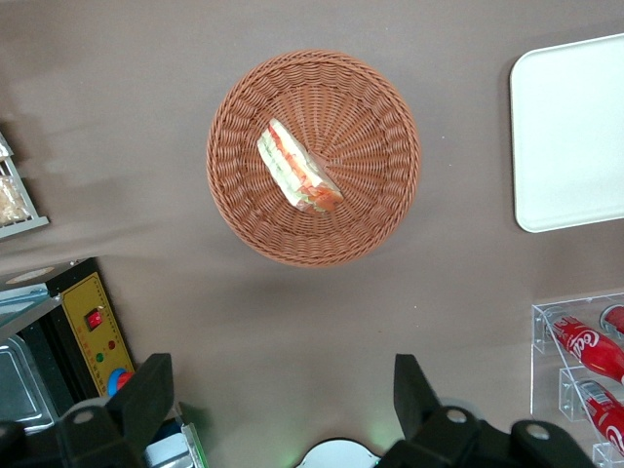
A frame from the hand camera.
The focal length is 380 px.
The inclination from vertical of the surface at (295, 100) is 82°.
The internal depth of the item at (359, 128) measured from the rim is 5.1 centimetres.
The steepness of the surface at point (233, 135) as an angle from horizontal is 53°.
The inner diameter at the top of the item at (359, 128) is 27.5 centimetres.
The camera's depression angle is 76°.
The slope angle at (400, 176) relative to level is 59°.
